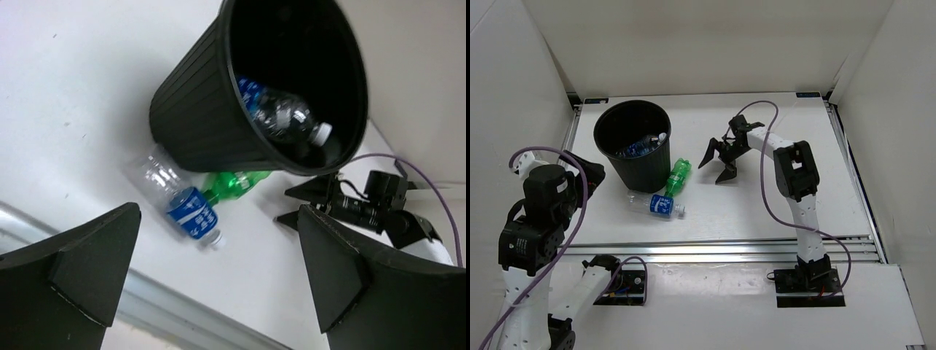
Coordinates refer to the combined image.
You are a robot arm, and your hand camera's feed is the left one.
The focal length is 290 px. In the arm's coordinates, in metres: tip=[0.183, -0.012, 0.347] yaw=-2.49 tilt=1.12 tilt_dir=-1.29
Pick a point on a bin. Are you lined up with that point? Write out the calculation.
Bin: pixel (197, 118)
Going straight down, the gripper lands at: (87, 209)
Error right in the image ≈ 0.078 m
Error up in the image ≈ 0.106 m
Image right, in the arm's axes = (cos(yaw), sin(yaw)) = (cos(-2.49), sin(-2.49)) = (-0.795, -0.606)
Image up, in the arm's axes = (-sin(yaw), cos(yaw)) = (0.606, -0.795)
Move = error right × image right + error up × image up = 0.078 × (-0.795, -0.606) + 0.106 × (0.606, -0.795) = (0.002, -0.132) m
Target = tip + move = (0.183, -0.012) + (0.002, -0.132) = (0.185, -0.144) m
Distance to move = √(0.002² + (-0.132)²) = 0.132 m
Lined up (within 0.02 m)? 0.132 ≥ 0.02, so no
